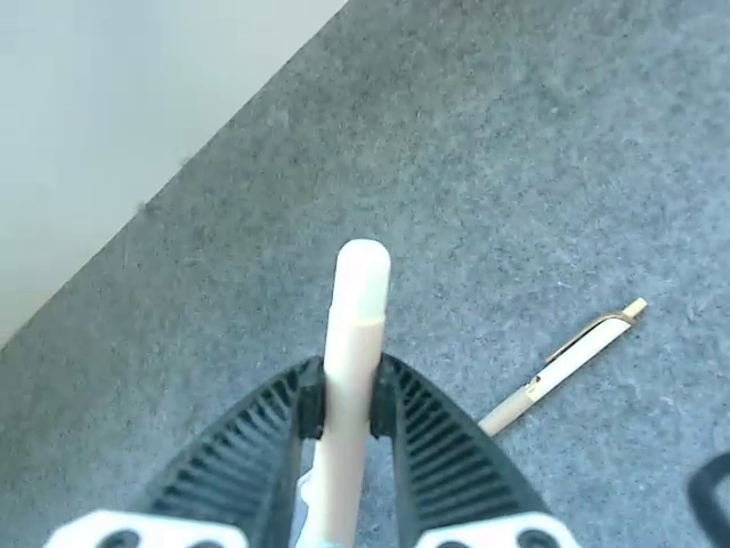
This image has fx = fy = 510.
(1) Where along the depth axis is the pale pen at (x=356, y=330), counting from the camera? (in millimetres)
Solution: 116 mm, roughly.
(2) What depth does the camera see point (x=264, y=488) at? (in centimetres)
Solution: 8.6 cm from the camera.
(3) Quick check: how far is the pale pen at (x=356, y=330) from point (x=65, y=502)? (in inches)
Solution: Roughly 20.3 in.
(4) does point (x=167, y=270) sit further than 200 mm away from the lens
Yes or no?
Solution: Yes
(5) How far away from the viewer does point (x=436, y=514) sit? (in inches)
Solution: Approximately 3.2 in.
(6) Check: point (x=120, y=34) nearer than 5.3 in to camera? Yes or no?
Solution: No
